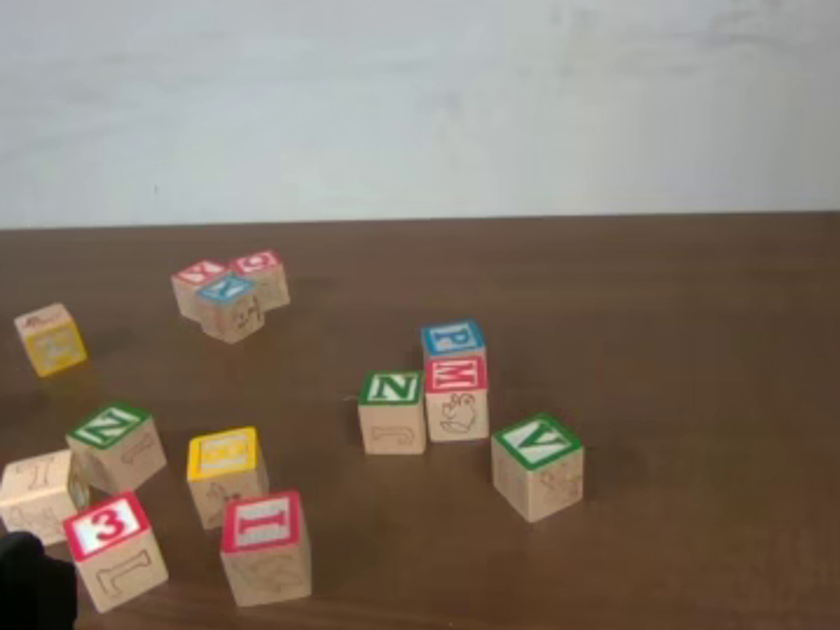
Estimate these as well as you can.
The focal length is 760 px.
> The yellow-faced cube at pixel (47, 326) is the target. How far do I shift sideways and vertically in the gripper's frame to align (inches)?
You'd move 9.2 in left and 5.4 in down.
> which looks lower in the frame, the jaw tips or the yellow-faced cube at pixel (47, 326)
In the frame, the jaw tips appear lower than the yellow-faced cube at pixel (47, 326).
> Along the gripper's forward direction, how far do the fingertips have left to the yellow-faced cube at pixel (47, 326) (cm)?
It's 34.5 cm.
